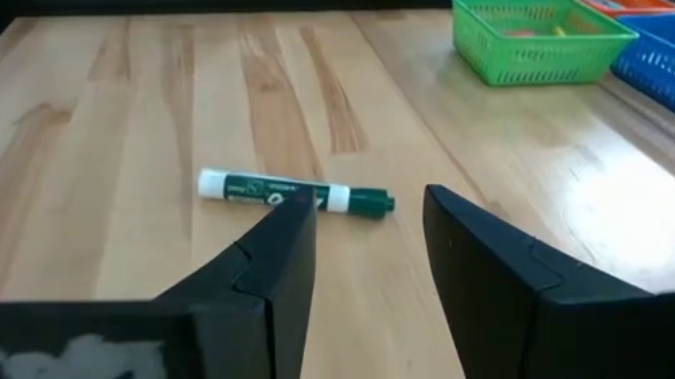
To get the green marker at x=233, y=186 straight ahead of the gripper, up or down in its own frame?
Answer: Down
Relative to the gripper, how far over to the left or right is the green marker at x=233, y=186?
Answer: 7.4 cm to the left
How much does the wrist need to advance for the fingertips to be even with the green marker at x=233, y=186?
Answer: Roughly 14.4 cm
